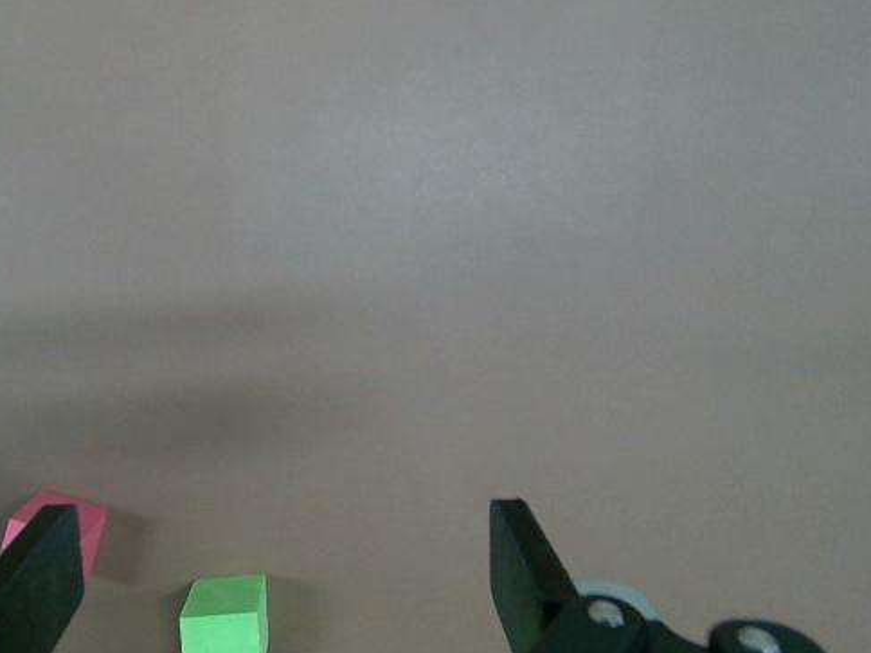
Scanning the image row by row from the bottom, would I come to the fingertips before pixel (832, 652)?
no

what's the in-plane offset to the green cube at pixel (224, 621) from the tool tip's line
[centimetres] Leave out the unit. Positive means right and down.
[-6.9, 25.8]

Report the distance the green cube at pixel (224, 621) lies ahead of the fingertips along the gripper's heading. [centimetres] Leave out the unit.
33.5

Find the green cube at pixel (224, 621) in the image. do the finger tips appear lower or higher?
higher

